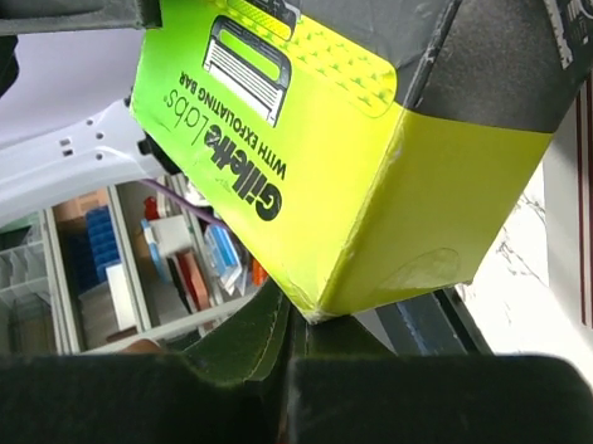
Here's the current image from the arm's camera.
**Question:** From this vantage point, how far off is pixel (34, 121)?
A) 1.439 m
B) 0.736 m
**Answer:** B)

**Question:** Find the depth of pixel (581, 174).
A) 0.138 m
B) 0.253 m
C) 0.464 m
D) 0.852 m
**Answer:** A)

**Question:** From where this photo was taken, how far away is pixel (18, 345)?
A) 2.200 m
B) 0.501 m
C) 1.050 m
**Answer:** A)

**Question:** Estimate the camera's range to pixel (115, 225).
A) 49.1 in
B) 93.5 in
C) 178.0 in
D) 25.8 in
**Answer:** B)

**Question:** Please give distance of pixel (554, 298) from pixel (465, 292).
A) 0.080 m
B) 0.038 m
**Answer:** A)

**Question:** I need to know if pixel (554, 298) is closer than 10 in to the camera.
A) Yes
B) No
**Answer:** A)

